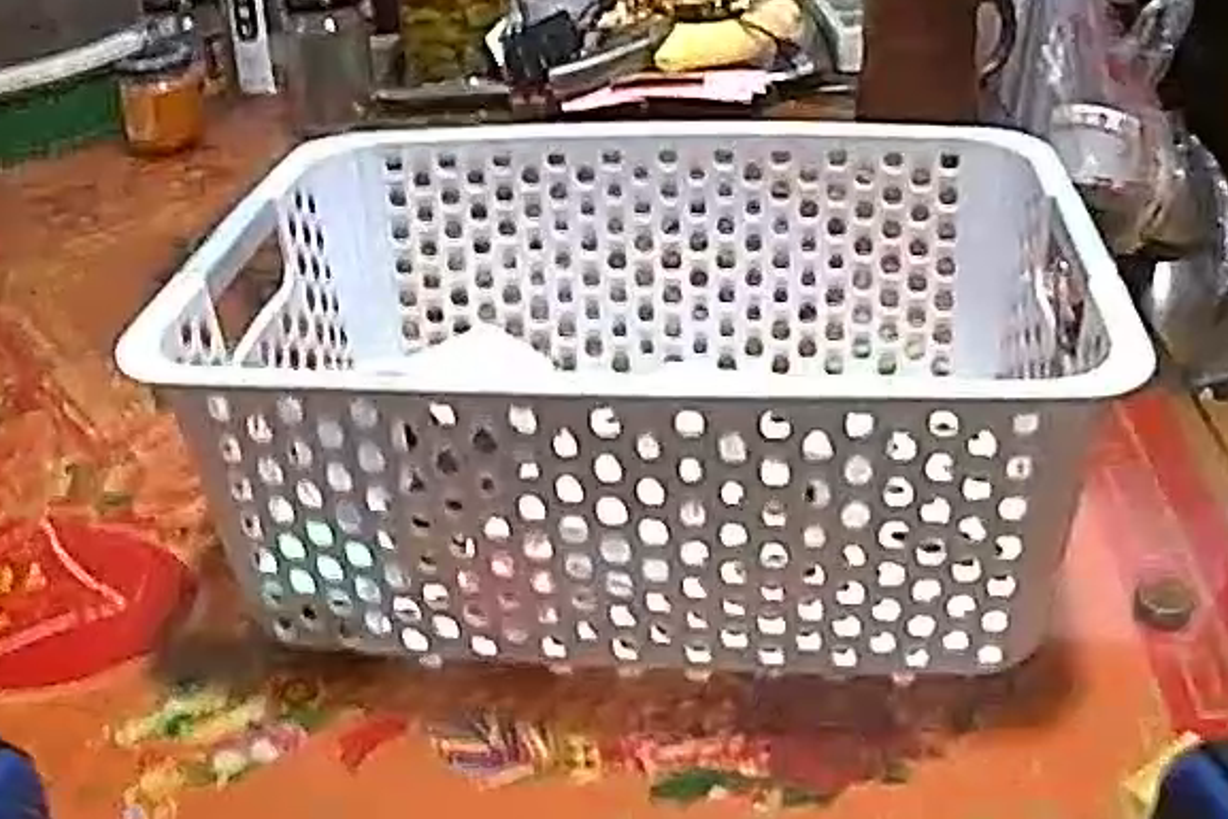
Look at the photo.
the white perforated basket at (750, 394) width: 10.9 inches
farther of the brown mug at (928, 69) and the white perforated basket at (750, 394): The brown mug
